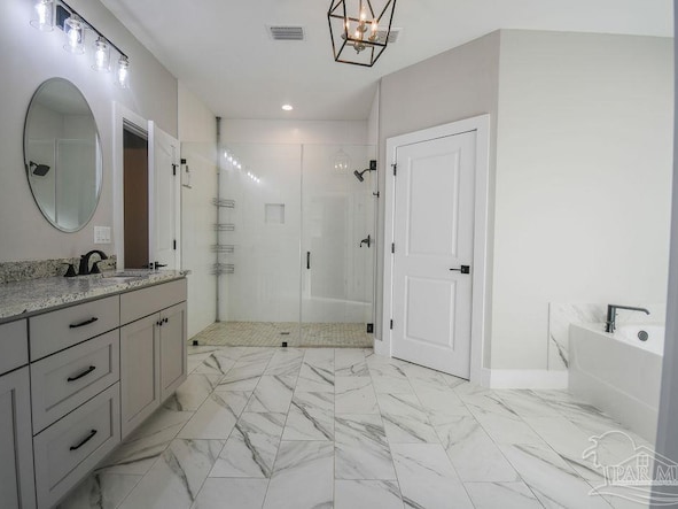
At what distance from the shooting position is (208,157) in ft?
12.1

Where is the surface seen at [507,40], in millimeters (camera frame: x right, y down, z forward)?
(1269, -1603, 2317)

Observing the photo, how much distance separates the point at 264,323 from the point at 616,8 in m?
4.20

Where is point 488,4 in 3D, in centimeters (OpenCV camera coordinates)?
(99, -166, 205)

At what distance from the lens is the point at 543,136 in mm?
2335

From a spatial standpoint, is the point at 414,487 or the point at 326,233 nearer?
the point at 414,487

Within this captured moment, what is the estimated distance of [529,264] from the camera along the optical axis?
2379 mm

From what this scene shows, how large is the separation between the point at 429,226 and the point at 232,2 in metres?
2.17

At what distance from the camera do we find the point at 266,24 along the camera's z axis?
2295 mm

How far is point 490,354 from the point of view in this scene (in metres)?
2.40

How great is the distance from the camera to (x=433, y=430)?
1.83 meters

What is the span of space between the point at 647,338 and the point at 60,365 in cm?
347

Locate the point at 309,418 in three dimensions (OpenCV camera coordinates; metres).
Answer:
(-0.18, 1.02, 1.93)

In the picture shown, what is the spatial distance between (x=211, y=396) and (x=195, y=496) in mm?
923

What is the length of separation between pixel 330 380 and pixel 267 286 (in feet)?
5.69

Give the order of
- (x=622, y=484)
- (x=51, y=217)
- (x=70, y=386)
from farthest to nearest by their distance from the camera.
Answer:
(x=51, y=217) → (x=622, y=484) → (x=70, y=386)

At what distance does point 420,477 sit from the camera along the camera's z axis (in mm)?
1451

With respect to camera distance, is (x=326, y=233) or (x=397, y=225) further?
(x=326, y=233)

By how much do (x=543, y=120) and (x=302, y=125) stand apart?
2.86 meters

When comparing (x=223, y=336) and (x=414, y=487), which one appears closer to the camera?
(x=414, y=487)

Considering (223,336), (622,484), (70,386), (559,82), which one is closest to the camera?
(70,386)

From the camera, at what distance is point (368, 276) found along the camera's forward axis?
3.51 m

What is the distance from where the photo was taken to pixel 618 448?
1687 millimetres
